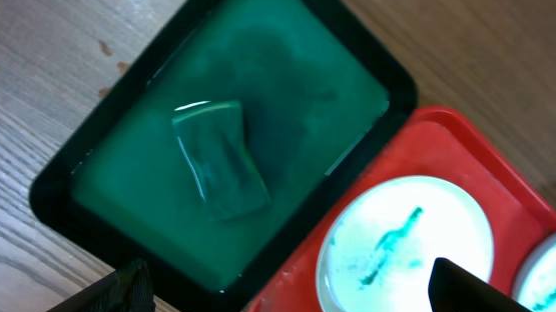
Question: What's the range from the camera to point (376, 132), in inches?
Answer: 11.7in

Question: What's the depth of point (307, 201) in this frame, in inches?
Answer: 12.0in

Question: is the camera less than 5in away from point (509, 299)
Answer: yes

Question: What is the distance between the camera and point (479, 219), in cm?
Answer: 31.4cm

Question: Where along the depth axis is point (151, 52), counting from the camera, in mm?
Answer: 245mm

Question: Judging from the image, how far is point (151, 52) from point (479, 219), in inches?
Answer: 13.1in

